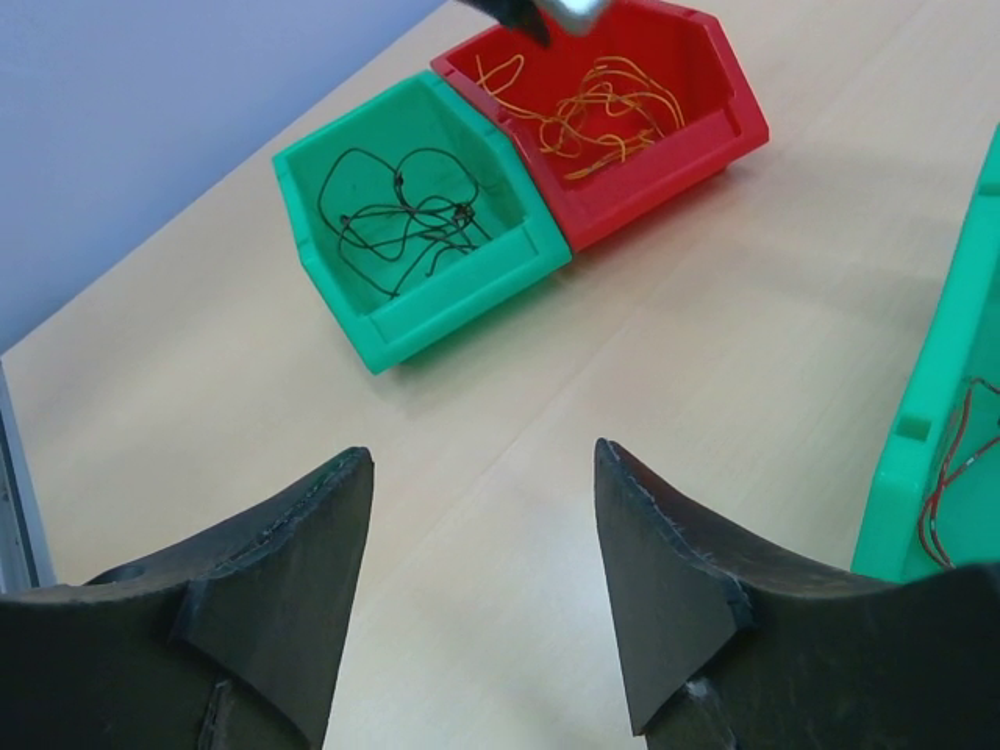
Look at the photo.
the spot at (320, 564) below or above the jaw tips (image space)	below
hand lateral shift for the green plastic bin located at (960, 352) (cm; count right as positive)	12.3
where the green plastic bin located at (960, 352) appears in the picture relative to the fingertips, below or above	above
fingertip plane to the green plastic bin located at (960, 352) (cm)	2.5
